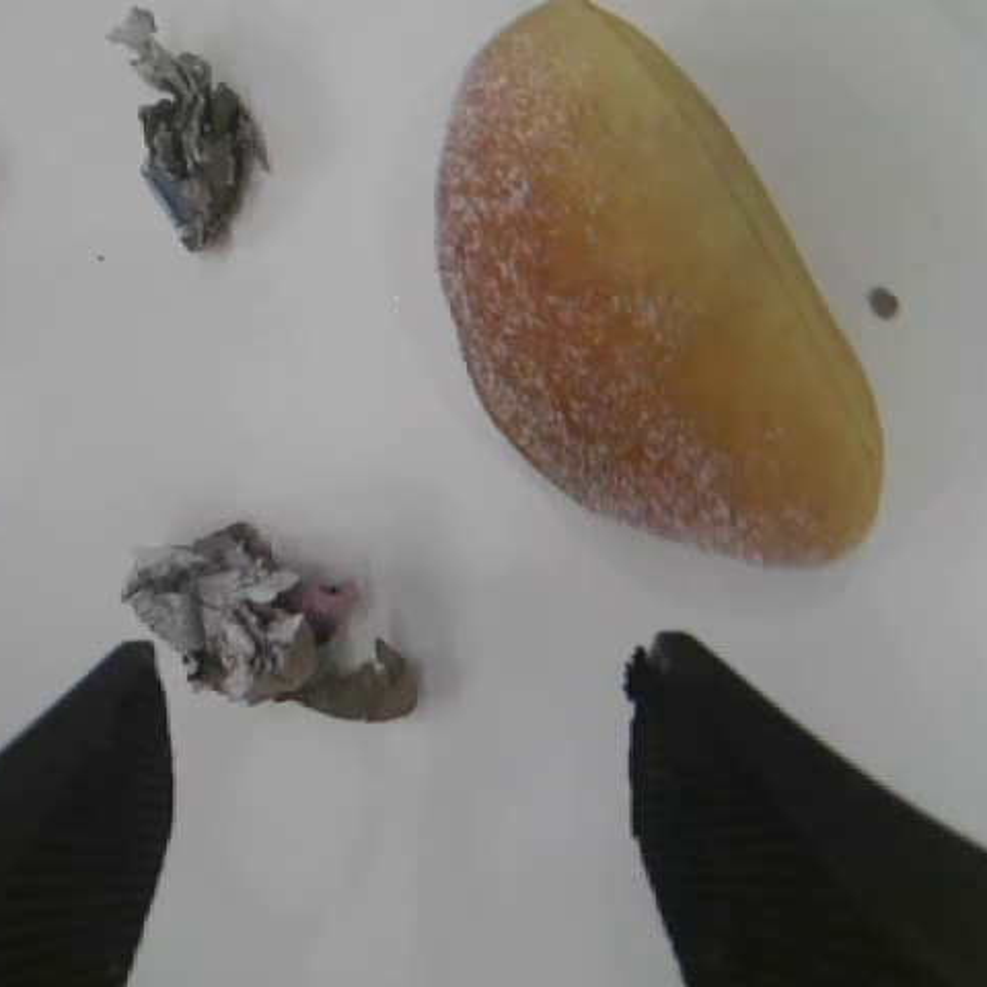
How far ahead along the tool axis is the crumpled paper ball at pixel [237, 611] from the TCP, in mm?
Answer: I'd say 95 millimeters.
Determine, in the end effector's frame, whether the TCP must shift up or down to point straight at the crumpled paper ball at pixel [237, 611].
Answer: You'd move down.
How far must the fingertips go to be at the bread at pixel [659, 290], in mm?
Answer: I'd put it at 84 millimeters.
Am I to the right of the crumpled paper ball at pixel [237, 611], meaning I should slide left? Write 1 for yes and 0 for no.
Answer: 1
